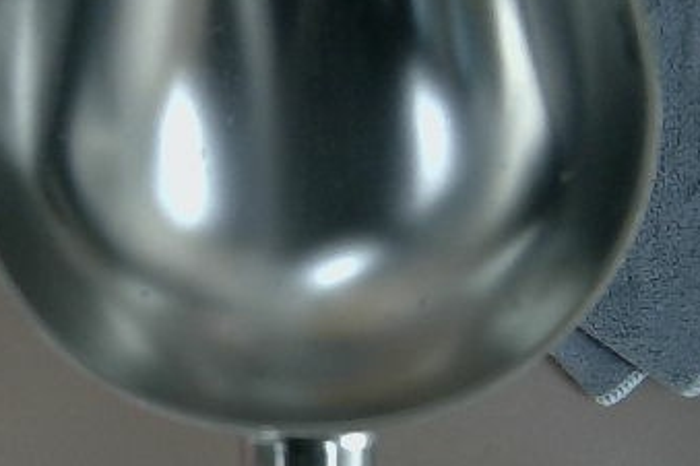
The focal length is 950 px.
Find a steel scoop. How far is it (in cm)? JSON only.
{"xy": [304, 106], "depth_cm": 14.4}
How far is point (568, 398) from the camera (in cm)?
35.3
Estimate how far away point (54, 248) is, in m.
0.146
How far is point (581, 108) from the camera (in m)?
0.177
